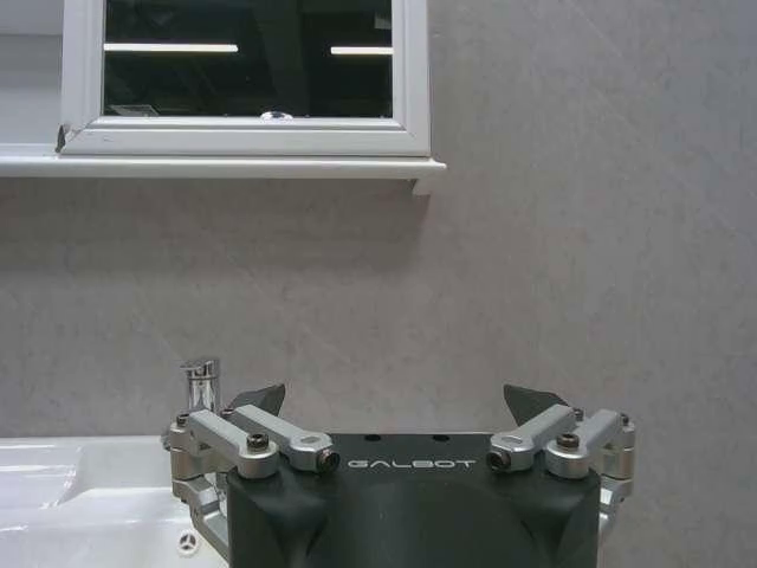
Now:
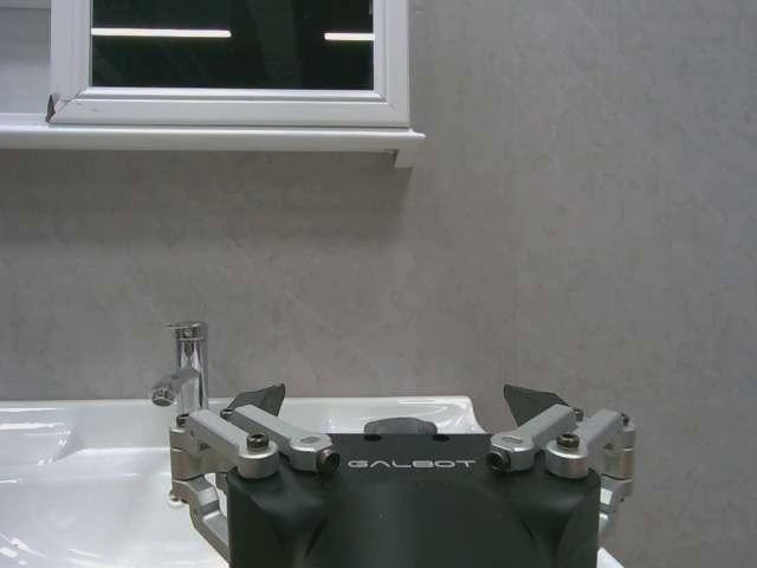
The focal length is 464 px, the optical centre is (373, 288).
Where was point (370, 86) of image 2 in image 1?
[389, 114]
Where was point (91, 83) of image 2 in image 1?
[103, 112]
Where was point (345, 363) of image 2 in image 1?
[362, 398]
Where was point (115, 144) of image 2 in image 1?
[125, 174]
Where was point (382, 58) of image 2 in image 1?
[402, 86]
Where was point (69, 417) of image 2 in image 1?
[74, 456]
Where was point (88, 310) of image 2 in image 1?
[95, 343]
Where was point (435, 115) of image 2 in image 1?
[454, 141]
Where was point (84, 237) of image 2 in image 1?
[92, 267]
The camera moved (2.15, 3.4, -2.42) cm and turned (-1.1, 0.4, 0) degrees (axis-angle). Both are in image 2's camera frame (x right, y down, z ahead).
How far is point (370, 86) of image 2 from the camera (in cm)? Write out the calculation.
Match in image 1: (389, 114)
Lens distortion: small
Corrected for the turn = (389, 114) rotated by (1.1, -0.4, 0) degrees = (386, 104)
Shift in y = 104 - 86 = 18 px
Pixels from centre = 104 - 288 = -184 px
Depth = (focal length * move down - pixels from centre * move ahead) / shift = (464 * 3.4 - (-184) * (-2.42)) / 18 = (1577.6 - 445.28) / 18 = 1132.32 / 18 = 62.9 cm
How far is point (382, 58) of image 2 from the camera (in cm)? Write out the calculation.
Match in image 1: (402, 86)
Lens distortion: small
Corrected for the turn = (402, 86) rotated by (1.1, -0.4, 0) degrees = (399, 75)
Shift in x = 399 - 382 = 17 px
Pixels from centre = 399 - 373 = 26 px
Depth = (focal length * move right - pixels from centre * move ahead) / shift = (464 * 2.15 - 26 * (-2.42)) / 17 = (997.6 - (-62.92)) / 17 = 1060.52 / 17 = 62.4 cm
